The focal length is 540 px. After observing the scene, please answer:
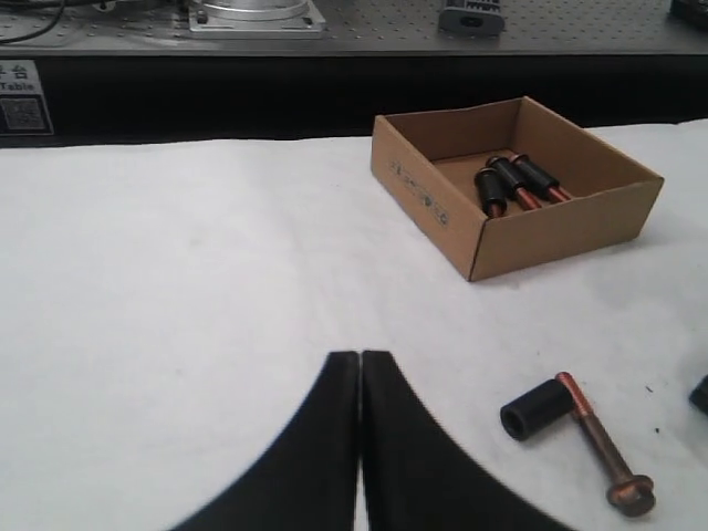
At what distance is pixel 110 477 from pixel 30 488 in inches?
1.19

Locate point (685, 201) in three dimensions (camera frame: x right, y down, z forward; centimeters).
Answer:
(26.5, -3.2, 44.3)

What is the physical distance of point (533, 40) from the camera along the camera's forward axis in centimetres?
57.5

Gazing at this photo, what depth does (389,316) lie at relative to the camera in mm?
313

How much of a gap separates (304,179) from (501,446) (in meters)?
0.246

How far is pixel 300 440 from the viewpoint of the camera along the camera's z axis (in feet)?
0.264

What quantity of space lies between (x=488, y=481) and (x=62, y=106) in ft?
1.654

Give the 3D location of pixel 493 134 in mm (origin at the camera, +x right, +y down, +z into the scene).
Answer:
(121, -93, 474)

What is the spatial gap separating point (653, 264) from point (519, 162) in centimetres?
12.5

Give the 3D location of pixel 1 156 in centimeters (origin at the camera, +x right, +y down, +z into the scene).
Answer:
(-26.2, -6.4, 41.0)

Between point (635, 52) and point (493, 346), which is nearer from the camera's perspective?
point (493, 346)

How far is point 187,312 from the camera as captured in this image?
303 millimetres

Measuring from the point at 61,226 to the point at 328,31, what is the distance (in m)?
0.317

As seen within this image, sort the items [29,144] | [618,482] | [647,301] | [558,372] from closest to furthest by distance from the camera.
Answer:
[618,482] < [558,372] < [647,301] < [29,144]

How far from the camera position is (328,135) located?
1.741 feet

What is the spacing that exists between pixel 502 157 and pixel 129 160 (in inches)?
11.44

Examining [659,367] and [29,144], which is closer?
[659,367]

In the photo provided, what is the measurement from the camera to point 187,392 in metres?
0.263

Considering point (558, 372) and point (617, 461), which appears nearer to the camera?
point (617, 461)

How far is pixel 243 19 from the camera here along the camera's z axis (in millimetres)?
514

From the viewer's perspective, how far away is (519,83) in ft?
1.839

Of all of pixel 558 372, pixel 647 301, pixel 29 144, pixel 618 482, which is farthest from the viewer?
pixel 29 144

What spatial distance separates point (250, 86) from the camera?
1.634ft
